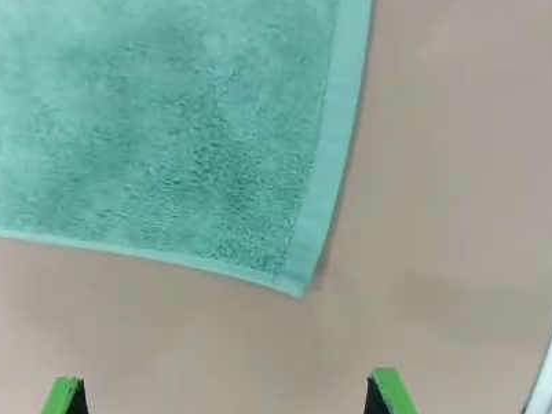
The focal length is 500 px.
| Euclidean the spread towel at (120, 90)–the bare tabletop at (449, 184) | 7.4 inches. |
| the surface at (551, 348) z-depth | 15.7 inches. |
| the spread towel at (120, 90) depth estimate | 10.5 inches. |
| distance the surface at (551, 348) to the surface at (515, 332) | 7.3 inches. |
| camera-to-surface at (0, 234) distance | 11.2 inches. |
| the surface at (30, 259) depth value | 11.2 inches. |
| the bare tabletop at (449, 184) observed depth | 10.1 inches. |
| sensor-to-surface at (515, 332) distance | 10.3 inches. |
